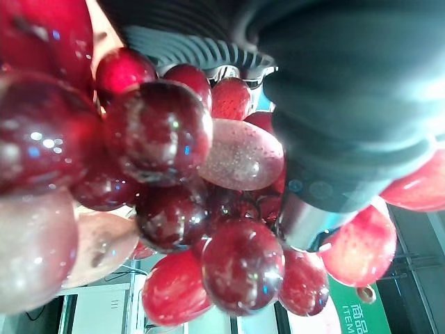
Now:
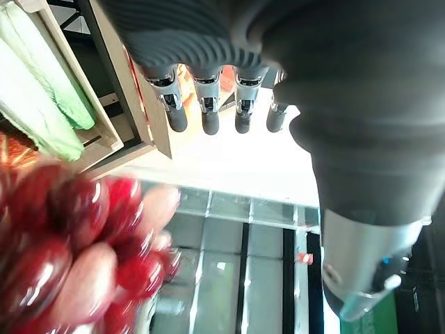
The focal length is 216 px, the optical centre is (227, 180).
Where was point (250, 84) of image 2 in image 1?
on the gripper
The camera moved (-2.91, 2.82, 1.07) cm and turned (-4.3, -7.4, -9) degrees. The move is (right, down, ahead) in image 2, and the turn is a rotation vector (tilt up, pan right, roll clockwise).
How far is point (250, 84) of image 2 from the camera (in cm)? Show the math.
Same point in image 1: it moves with the camera, so can't triangulate
Depth by eye ~ 13.9 cm
